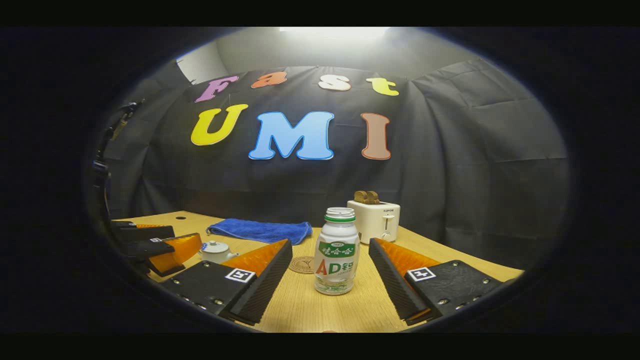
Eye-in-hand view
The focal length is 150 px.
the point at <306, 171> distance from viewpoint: 612 mm
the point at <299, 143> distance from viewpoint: 608 mm
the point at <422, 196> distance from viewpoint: 609 mm
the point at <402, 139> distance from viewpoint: 620 mm
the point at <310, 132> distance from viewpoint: 605 mm
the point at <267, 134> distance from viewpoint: 596 mm
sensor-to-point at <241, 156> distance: 596 mm
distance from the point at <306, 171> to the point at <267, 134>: 265 mm
